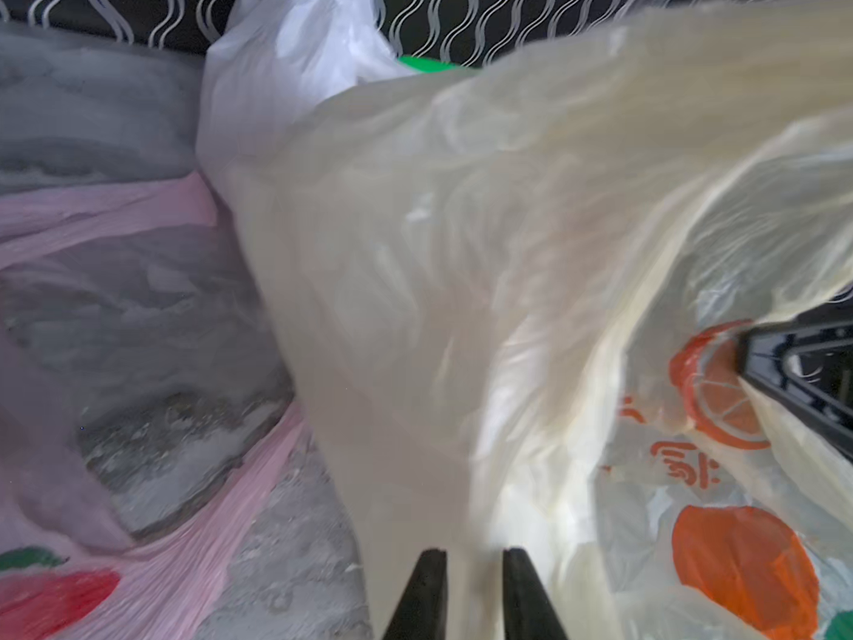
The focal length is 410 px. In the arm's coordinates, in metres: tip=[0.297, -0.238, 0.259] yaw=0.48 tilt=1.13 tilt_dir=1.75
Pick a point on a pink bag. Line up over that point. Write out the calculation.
Pink bag: pixel (50, 614)
Spot straight below the gripper: (468, 575)
Offset right in the image ≈ -0.116 m
Offset up in the image ≈ -0.004 m
Image right, in the arm's axes = (cos(yaw), sin(yaw)) = (cos(0.48), sin(0.48)) = (0.887, 0.462)
Image up, in the arm's axes = (-sin(yaw), cos(yaw)) = (-0.462, 0.887)
Move = offset right · image right + offset up · image up = -0.116 · (0.887, 0.462) + (-0.004) · (-0.462, 0.887) = (-0.101, -0.057) m
Goal = tip + move = (0.297, -0.238) + (-0.101, -0.057) = (0.196, -0.295) m
Length of the move = √((-0.101)² + (-0.057)²) = 0.116 m
Lined up to begin with (within 0.02 m)? 0.116 ≥ 0.02, so no
